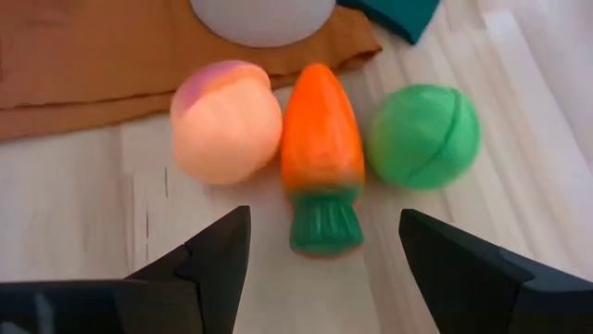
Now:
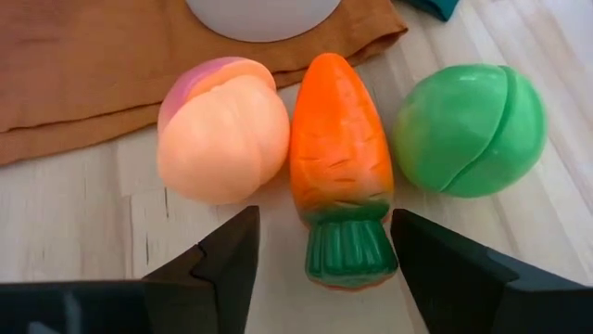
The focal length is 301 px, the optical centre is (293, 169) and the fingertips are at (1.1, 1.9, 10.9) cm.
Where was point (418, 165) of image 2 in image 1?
[385, 162]
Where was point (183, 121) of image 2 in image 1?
[197, 113]
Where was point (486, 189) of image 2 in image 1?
[436, 184]
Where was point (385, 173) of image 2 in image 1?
[359, 165]
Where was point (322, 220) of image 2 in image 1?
[306, 200]
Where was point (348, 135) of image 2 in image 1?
[332, 133]
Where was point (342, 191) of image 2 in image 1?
[324, 177]
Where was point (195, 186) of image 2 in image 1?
[206, 168]
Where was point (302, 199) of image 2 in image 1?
[290, 182]
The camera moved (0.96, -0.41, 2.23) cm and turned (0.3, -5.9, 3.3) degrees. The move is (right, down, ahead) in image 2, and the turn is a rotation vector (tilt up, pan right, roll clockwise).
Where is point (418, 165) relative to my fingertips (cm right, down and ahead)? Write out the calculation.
Same point in image 1: (385, 162)
Lens distortion: small
Corrected for the turn = (385, 162) rotated by (-0.3, 5.9, -3.3) degrees = (420, 157)
Disparity in y = 157 - 165 = -8 px, too small to triangulate
Estimated depth ~ 10.8 cm
Right of the camera = (x - centre x) * depth / focal length = (418 - 293) * 10.8 / 301 = 4.5 cm
Down from the camera = (y - centre y) * depth / focal length = (165 - 169) * 10.8 / 301 = -0.1 cm
From the fingertips = (right, down, depth) - fingertips = (4.5, -0.1, 10.8) - (1.1, 1.9, 10.9) = (3.4, -2.0, -0.1) cm
Between the fingers? no
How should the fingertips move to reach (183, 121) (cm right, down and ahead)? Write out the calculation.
Same point in image 1: (197, 113)
Lens distortion: small
Corrected for the turn = (197, 113) rotated by (-0.3, 5.9, -3.3) degrees = (227, 121)
Disparity in x = 227 - 183 = 44 px
Pixels from centre = 227 - 293 = -66 px
Depth = (focal length * move right - pixels from centre * move ahead) / disparity = (301 * 0.96 - (-66) * 2.23) / 44 = (288.96 - (-147.18)) / 44 = 436.14 / 44 = 9.9 cm
Right of the camera = (x - centre x) * depth / focal length = (183 - 293) * 9.9 / 301 = -3.6 cm
Down from the camera = (y - centre y) * depth / focal length = (121 - 169) * 9.9 / 301 = -1.6 cm
From the fingertips = (right, down, depth) - fingertips = (-3.6, -1.6, 9.9) - (1.1, 1.9, 10.9) = (-4.7, -3.5, -1.0) cm
Between the fingers? no
